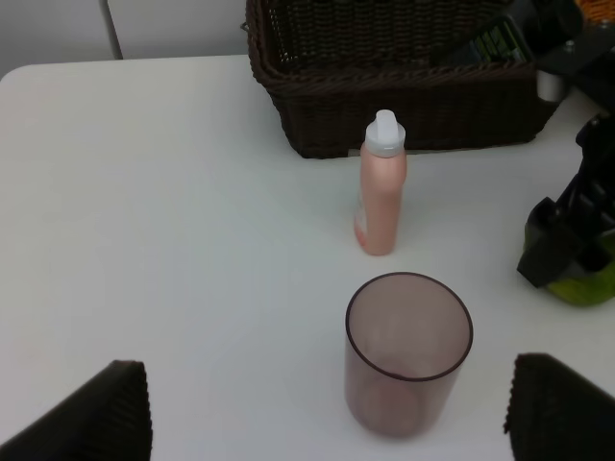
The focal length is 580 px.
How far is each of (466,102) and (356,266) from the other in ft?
0.556

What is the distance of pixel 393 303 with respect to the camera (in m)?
0.356

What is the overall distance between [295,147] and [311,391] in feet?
0.776

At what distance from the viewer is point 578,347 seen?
0.419 meters

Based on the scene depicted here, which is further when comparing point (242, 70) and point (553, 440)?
point (242, 70)

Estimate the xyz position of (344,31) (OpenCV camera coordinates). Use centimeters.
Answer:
(3.3, -21.1, 60.9)

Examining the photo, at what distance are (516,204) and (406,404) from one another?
25.8cm

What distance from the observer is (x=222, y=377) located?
0.402 m

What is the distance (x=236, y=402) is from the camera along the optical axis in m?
0.390

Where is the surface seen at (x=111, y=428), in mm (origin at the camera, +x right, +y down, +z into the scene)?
(-35, 34, 103)

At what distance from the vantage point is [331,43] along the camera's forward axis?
2.019 feet

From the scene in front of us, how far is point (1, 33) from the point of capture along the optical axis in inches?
25.30

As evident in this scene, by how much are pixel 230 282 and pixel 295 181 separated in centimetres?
12.4

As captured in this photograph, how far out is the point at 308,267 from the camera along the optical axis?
1.520ft

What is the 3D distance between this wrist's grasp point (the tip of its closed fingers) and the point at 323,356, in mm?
295

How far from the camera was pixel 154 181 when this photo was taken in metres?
0.524

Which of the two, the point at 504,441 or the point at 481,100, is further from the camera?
the point at 481,100

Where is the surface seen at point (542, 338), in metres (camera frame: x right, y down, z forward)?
(0.166, 0.075, 0.424)

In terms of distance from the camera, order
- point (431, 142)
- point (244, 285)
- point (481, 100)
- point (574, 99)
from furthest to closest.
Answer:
point (574, 99), point (431, 142), point (481, 100), point (244, 285)

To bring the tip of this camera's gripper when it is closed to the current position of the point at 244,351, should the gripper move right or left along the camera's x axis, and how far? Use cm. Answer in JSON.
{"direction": "left", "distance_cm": 5.2}

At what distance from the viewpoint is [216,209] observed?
503mm

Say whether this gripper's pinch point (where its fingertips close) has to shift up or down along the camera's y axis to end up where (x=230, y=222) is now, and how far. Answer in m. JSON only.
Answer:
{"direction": "up", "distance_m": 0.040}

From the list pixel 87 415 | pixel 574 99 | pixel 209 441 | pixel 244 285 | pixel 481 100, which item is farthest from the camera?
pixel 574 99

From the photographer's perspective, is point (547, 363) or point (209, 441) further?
point (209, 441)

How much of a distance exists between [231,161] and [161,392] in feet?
0.753

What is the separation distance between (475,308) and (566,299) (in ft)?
0.211

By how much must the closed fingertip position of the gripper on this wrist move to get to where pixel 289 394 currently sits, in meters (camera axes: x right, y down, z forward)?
(-0.019, 0.078, 0.271)
